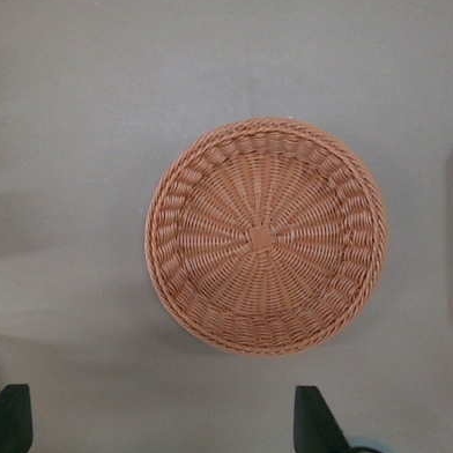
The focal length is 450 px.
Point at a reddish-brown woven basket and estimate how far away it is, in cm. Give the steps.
Position in the image: (267, 225)
Opposite edges: (146, 236), (385, 236)
Apparent size = 385 - 146 = 239 px
Real size: about 28.9 cm
Distance from the camera = focal length * real size / apparent size = 450 * 28.9 / 239 = 54.4 cm
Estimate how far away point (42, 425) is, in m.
0.654
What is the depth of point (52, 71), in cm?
57.5
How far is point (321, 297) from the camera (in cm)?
58.5
